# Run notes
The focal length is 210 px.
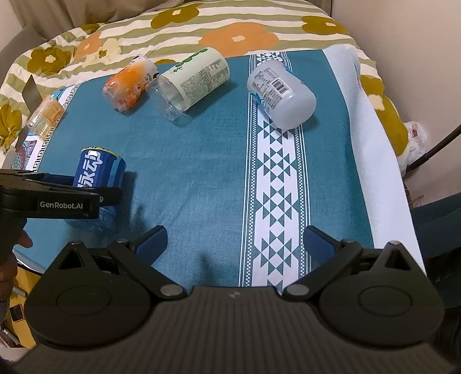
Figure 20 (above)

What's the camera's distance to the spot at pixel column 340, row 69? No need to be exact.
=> Approximately 29 cm
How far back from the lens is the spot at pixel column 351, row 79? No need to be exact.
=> Approximately 25 cm
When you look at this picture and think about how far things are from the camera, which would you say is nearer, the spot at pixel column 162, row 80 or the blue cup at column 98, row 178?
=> The blue cup at column 98, row 178
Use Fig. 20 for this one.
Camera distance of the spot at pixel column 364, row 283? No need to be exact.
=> Approximately 5 cm
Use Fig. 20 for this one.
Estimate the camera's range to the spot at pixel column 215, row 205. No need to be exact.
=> Approximately 23 cm
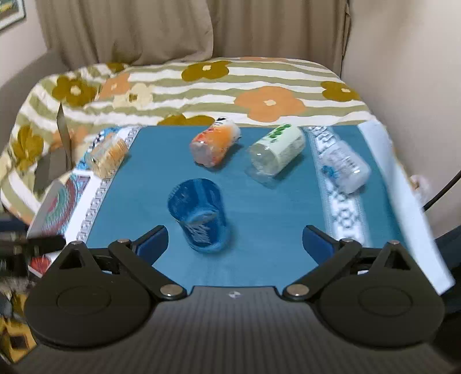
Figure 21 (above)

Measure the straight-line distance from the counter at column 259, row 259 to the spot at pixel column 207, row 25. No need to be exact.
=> Approximately 127 cm
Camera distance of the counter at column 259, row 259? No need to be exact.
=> Approximately 28 cm
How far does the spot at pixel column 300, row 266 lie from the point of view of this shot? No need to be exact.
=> Approximately 27 cm
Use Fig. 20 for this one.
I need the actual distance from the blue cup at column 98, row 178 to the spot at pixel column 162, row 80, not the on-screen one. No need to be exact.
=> Approximately 15 cm
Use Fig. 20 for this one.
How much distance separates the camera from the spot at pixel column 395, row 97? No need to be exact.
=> Approximately 62 cm
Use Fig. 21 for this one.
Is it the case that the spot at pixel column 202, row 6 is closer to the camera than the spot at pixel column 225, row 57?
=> Yes
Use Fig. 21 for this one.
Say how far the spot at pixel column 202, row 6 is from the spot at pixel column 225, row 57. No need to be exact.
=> Approximately 43 cm
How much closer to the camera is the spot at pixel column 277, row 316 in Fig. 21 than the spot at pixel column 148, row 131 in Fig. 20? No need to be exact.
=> 24 cm
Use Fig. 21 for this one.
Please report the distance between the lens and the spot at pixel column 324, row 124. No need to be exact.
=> Approximately 73 cm
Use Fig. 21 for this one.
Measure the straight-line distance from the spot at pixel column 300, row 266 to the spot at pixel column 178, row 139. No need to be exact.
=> Approximately 34 cm
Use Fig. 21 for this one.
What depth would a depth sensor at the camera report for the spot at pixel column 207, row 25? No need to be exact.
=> Approximately 102 cm
